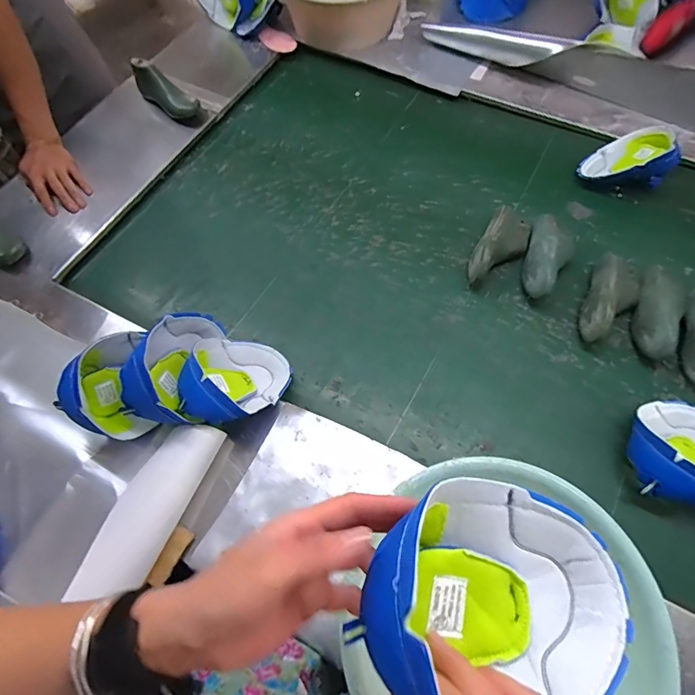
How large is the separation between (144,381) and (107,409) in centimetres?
10.7

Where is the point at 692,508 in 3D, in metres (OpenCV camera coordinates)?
(0.468, 0.219, 0.609)

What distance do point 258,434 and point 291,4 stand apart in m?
0.992

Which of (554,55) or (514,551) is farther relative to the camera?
(554,55)

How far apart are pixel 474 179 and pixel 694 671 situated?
798mm

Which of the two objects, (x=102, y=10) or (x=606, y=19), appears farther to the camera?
(x=102, y=10)

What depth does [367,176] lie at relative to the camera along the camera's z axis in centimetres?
88.8

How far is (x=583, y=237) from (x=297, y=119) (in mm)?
633

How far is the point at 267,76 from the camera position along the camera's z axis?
1.029 m

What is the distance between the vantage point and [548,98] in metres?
0.947

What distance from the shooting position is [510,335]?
0.720 m

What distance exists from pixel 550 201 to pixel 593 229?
9.3cm

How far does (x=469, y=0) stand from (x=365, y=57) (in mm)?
284

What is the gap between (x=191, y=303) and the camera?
2.437 feet

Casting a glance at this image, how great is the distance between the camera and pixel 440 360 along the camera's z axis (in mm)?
706

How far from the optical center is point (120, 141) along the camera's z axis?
892 millimetres

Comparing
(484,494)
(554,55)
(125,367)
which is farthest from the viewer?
(554,55)

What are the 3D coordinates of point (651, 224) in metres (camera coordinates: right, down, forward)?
(0.554, -0.225, 0.817)

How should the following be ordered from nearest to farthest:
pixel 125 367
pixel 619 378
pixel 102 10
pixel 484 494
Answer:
pixel 484 494 → pixel 125 367 → pixel 619 378 → pixel 102 10

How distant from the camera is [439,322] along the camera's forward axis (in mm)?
736

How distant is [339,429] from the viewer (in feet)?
2.102

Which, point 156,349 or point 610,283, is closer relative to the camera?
point 156,349

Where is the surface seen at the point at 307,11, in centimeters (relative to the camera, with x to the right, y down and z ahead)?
(-9.0, -75.4, 100.6)
